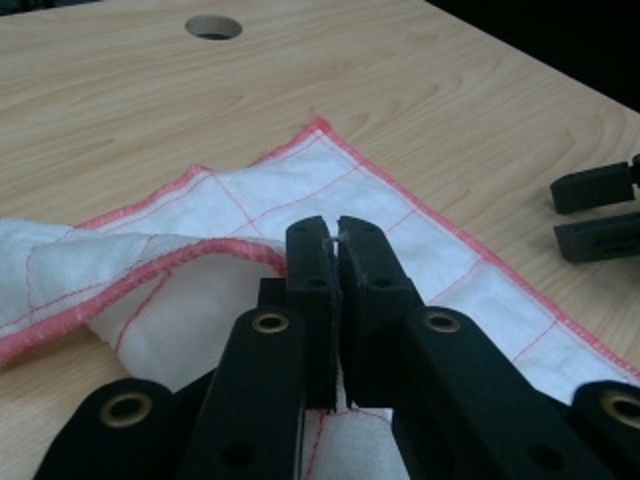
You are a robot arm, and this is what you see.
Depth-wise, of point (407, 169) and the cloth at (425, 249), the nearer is the cloth at (425, 249).
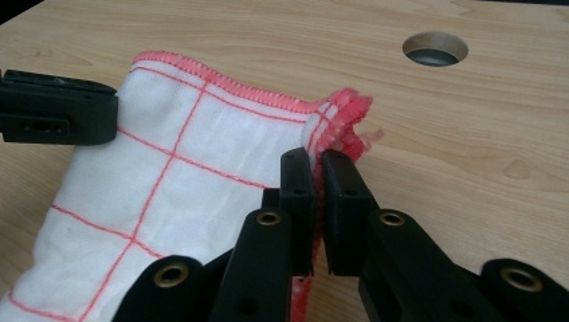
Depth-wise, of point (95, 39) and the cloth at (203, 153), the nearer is the cloth at (203, 153).
